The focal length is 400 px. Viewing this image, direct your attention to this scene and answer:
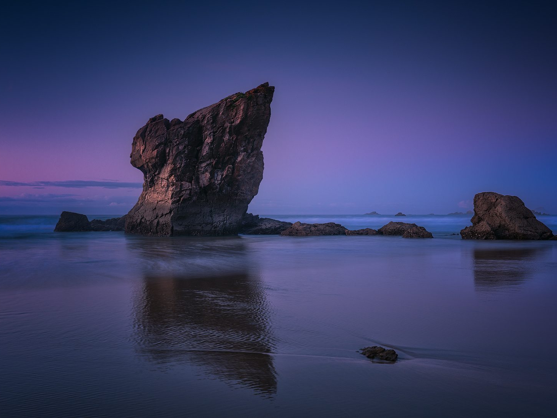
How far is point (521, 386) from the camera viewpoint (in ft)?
11.5

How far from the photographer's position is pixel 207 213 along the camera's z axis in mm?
30192

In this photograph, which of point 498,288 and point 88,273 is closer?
point 498,288

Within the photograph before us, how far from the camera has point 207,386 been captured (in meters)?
3.54

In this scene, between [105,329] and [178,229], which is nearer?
[105,329]

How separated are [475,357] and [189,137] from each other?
27.6m

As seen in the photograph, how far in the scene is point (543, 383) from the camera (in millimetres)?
3578

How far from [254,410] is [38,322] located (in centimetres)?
431

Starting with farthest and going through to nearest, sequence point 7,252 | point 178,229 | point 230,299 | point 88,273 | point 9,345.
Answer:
1. point 178,229
2. point 7,252
3. point 88,273
4. point 230,299
5. point 9,345

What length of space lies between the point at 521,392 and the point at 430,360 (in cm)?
97

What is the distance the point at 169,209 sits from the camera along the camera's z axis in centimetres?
2951

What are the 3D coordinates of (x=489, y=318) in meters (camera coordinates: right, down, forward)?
(3.24, 1.68, 5.99)

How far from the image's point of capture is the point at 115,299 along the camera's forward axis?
7688 millimetres

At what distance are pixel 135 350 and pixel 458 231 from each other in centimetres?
4107

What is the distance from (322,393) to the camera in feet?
11.2

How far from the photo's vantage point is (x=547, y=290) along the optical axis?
838 cm

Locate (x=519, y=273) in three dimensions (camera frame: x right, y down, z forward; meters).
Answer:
(6.74, 1.79, 10.88)

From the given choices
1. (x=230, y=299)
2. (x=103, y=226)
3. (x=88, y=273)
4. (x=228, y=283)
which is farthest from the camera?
(x=103, y=226)

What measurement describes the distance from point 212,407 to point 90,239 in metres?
27.8

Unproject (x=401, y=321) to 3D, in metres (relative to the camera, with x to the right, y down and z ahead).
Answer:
(1.83, 1.68, 5.86)

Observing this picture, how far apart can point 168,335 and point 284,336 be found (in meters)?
1.49

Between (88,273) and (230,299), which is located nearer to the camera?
(230,299)

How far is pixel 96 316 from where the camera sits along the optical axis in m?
6.27
